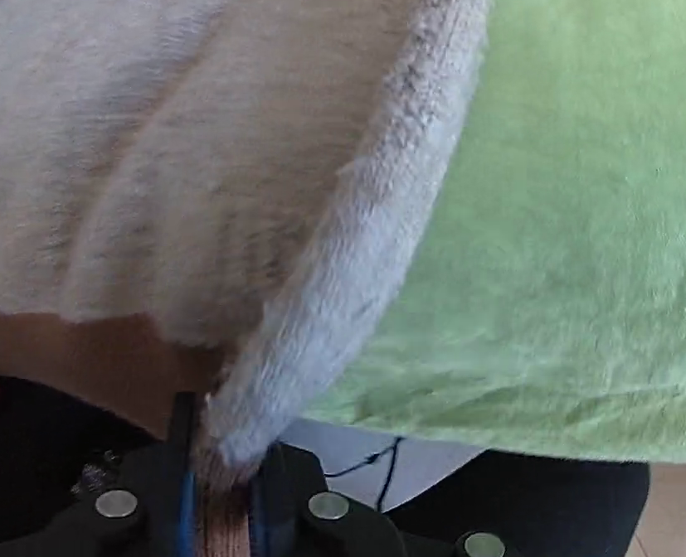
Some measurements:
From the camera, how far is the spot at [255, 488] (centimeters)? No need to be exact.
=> ~9 cm
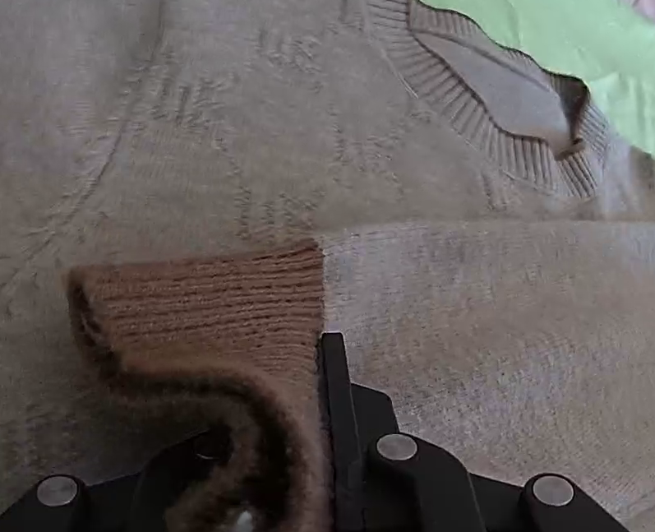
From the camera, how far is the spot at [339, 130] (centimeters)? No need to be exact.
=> ~17 cm
